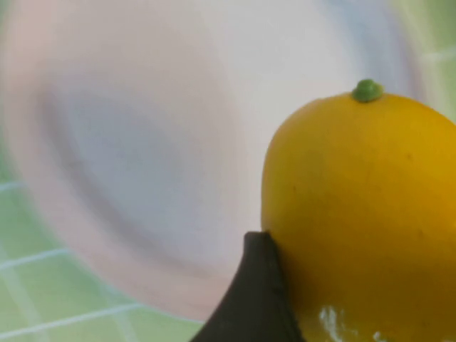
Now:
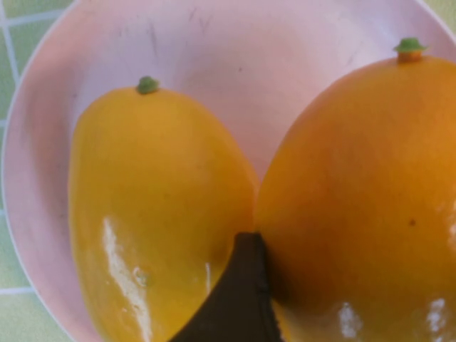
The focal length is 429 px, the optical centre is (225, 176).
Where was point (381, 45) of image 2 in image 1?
out of view
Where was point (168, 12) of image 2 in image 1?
out of view
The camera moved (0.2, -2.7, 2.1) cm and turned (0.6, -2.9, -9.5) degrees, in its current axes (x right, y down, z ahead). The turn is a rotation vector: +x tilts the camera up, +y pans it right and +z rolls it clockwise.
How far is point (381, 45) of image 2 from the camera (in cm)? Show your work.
Same point in image 1: out of view, so can't triangulate
Estimated depth ≈ 16.1 cm
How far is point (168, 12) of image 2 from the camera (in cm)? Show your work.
Same point in image 1: out of view, so can't triangulate
Estimated depth ≈ 16.9 cm
